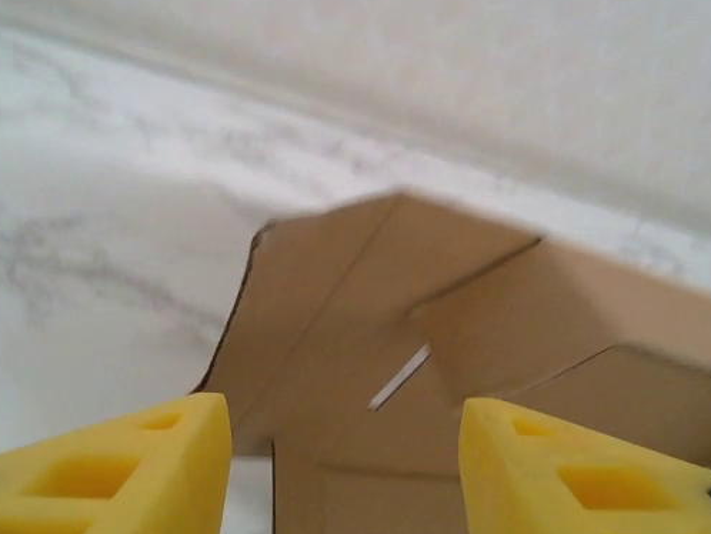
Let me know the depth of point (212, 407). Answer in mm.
approximately 85mm
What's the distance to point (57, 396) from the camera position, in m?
approximately 0.267m
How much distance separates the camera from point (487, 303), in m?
approximately 0.179m
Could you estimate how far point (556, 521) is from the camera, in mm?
approximately 60mm
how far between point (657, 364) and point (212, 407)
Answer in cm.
approximately 13.9cm
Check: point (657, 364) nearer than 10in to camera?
yes
